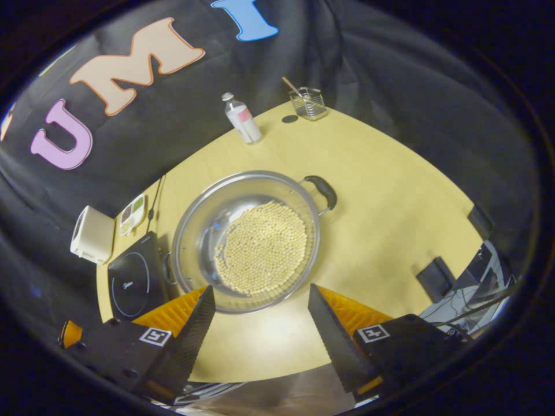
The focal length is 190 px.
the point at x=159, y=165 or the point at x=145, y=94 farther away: point at x=159, y=165
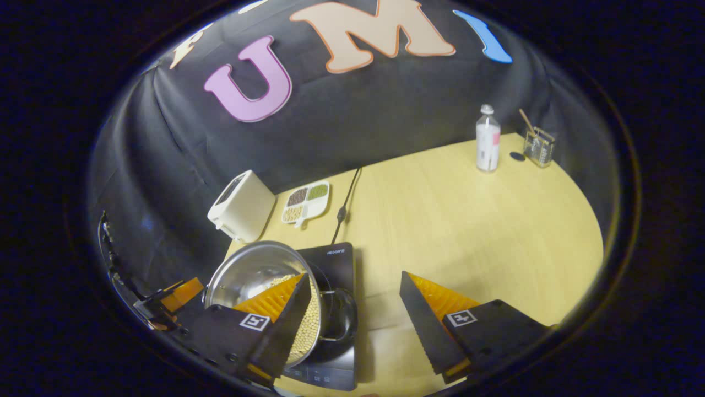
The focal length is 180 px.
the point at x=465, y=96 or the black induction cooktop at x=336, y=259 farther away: point at x=465, y=96
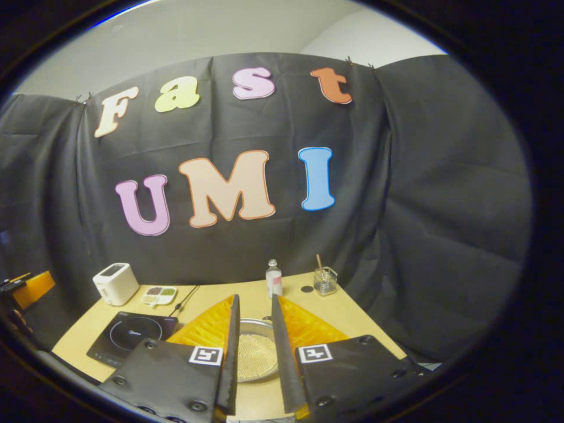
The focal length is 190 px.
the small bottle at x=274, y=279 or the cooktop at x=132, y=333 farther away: small bottle
